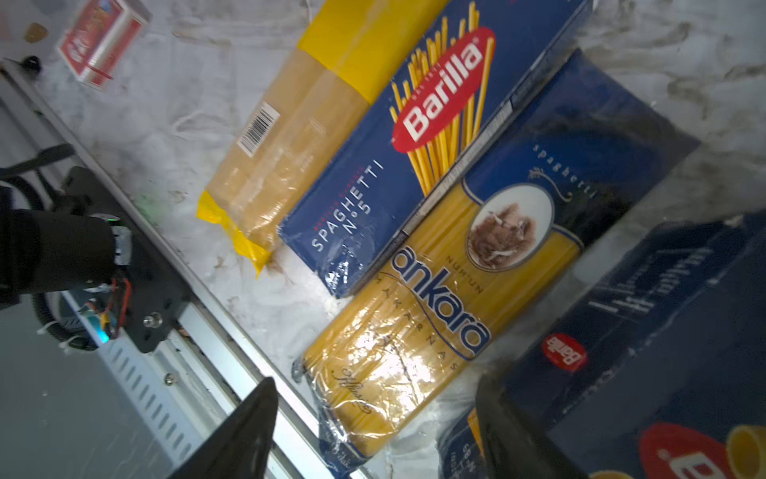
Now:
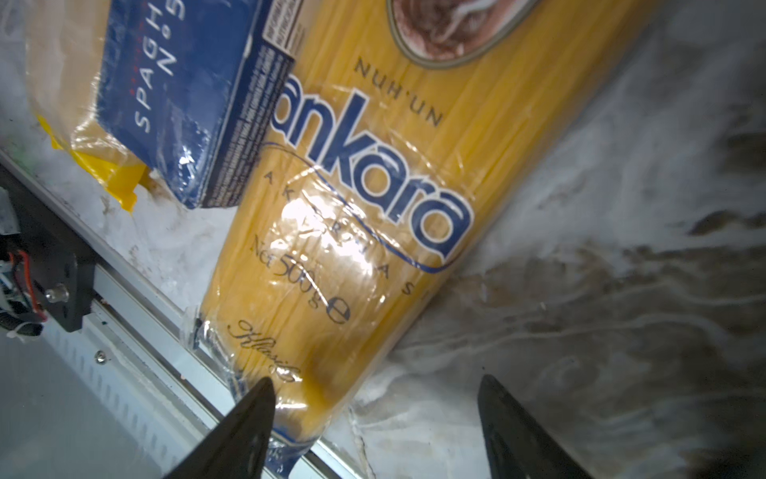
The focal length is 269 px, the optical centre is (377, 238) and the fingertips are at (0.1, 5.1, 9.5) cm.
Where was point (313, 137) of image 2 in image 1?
[418, 281]
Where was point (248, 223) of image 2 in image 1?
[364, 311]
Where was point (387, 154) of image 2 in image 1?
[454, 298]
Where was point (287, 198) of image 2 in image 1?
[396, 306]
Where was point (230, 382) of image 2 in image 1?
[320, 409]
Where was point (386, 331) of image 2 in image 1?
[437, 389]
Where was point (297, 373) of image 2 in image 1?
[373, 408]
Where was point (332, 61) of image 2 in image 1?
[432, 249]
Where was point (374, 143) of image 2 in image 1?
[448, 291]
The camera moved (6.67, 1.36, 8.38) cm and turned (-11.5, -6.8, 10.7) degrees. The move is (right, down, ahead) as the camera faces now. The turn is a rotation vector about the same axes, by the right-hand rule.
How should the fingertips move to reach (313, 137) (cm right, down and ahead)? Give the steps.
Match in image 1: (418, 281)
Lens distortion: small
Without the rotation = (418, 281) rotated by (11.5, 6.8, -10.7) degrees = (453, 216)
Disparity in x = 453 − 313 = 140 px
Pixels from centre = 453 − 377 = 76 px
Depth = (focal length × move right − pixels from centre × move ahead) / disparity = (269 × 6.67 − 76 × 8.38) / 140 = (1794.23 − 636.88) / 140 = 1157.35 / 140 = 8.3 cm
Right of the camera ≈ -1.9 cm
Down from the camera ≈ -2.9 cm
Offset = (right, down, depth) − fingertips = (-1.9, -2.9, 8.3) − (0.1, 5.1, 9.5) = (-2.0, -8.0, -1.2) cm
Between the fingers? no
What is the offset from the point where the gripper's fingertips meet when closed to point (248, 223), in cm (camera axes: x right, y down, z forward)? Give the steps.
Match in image 1: (364, 311)
Lens distortion: small
Without the rotation = (364, 311) rotated by (11.5, 6.8, -10.7) degrees = (404, 254)
Disparity in x = 404 − 248 = 156 px
Pixels from centre = 404 − 377 = 27 px
Depth = (focal length × move right − pixels from centre × move ahead) / disparity = (269 × 6.67 − 27 × 8.38) / 156 = (1794.23 − 226.26) / 156 = 1567.97 / 156 = 10.1 cm
Right of the camera = (x − centre x) × depth / focal length = (248 − 377) × 10.1 / 269 = -4.8 cm
Down from the camera = (y − centre y) × depth / focal length = (223 − 238) × 10.1 / 269 = -0.6 cm
Offset = (right, down, depth) − fingertips = (-4.8, -0.6, 10.1) − (0.1, 5.1, 9.5) = (-4.9, -5.7, 0.6) cm
Between the fingers? no
